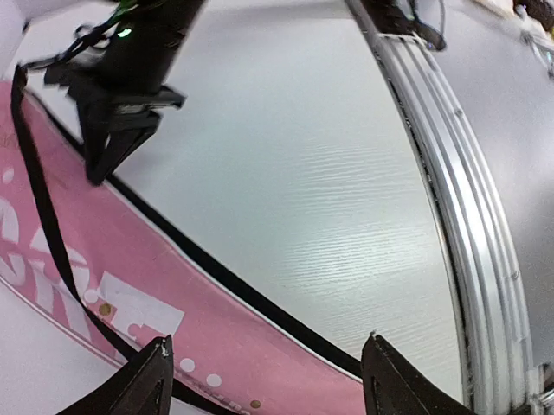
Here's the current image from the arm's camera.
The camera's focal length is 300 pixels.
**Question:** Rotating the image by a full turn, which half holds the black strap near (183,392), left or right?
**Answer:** left

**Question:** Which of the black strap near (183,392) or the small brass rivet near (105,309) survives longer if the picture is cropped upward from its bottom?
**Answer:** the small brass rivet

